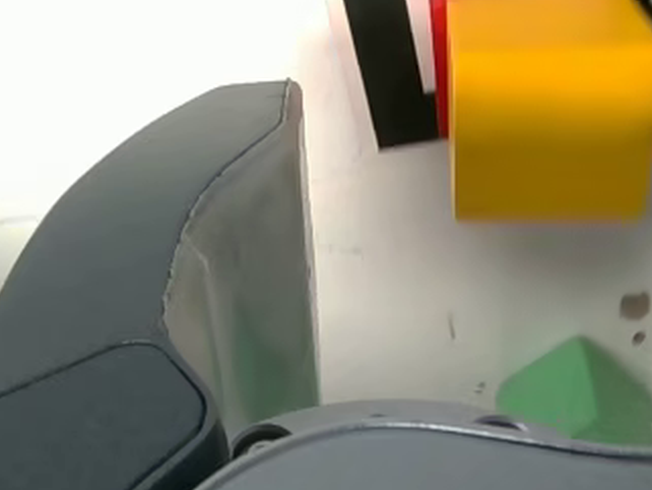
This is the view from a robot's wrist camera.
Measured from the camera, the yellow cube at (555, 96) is 157 millimeters away.
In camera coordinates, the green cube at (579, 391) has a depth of 276 millimeters.
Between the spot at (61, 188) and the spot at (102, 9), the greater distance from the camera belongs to the spot at (61, 188).
